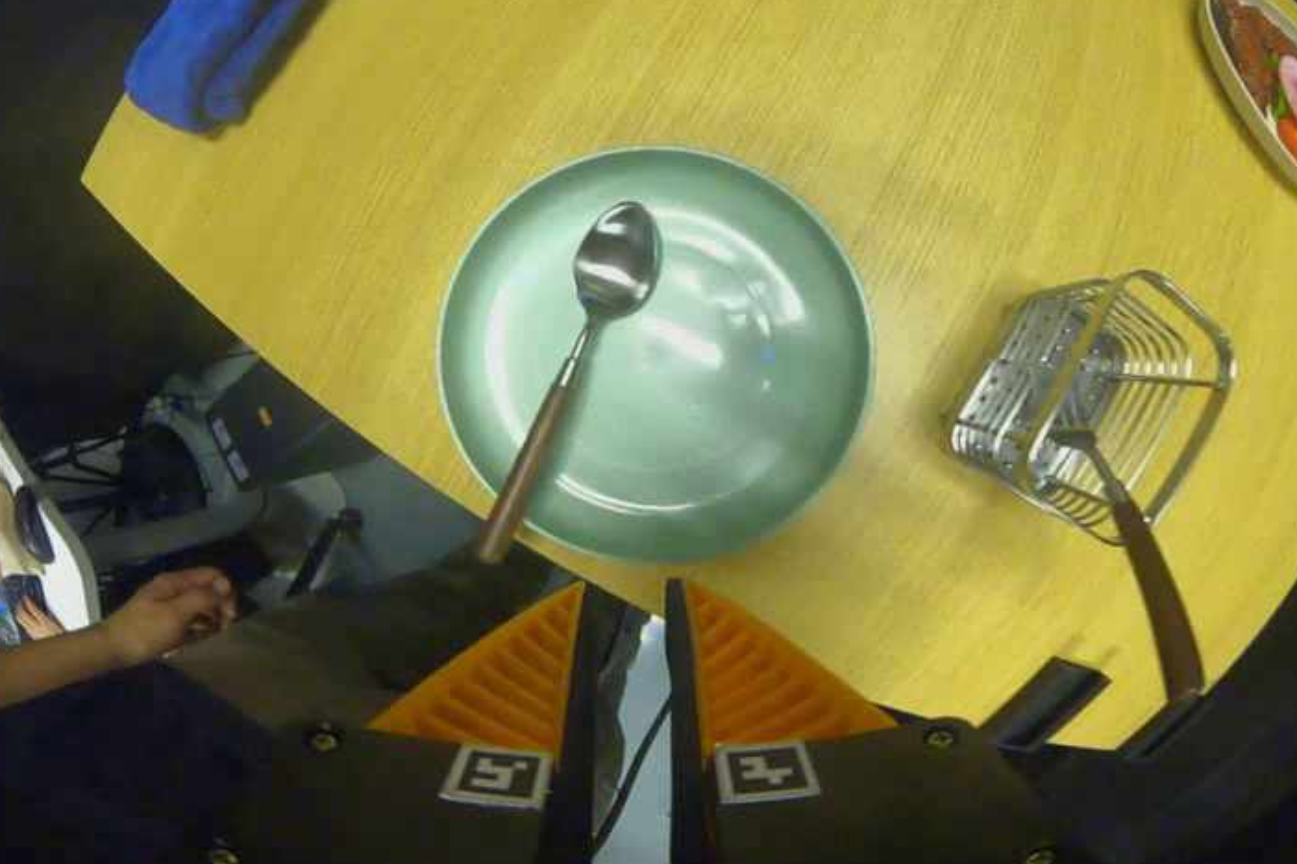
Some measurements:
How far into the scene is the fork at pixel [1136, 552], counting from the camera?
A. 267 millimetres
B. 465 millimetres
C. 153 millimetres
C

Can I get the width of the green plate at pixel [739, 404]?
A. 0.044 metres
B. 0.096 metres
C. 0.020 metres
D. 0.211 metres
D

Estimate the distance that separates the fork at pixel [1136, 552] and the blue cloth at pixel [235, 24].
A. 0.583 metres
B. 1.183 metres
A

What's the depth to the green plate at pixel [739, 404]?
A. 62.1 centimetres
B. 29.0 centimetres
B

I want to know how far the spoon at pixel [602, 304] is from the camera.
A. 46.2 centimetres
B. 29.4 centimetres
B

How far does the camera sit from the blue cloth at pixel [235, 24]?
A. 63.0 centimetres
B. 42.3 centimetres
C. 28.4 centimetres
C

